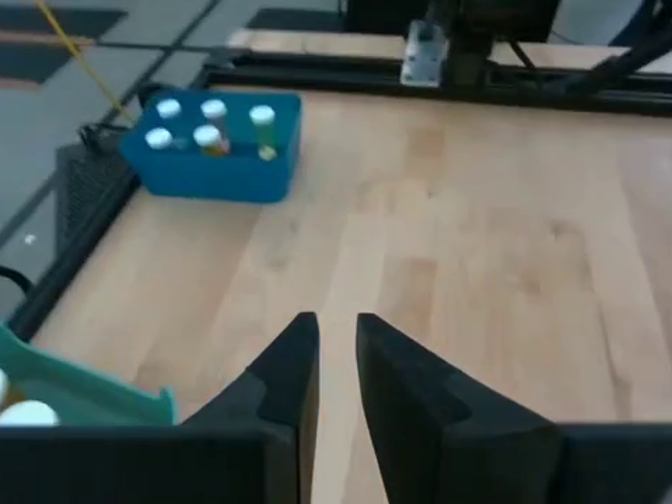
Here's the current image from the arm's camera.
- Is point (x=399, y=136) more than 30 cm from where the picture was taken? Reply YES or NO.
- YES
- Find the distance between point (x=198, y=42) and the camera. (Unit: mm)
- It's about 2569 mm away.
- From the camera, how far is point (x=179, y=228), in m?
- I'd say 0.478 m.
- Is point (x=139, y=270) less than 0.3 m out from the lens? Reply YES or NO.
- NO
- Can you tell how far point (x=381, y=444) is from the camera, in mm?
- 86 mm, roughly.
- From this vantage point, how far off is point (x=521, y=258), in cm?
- About 44.7 cm from the camera.
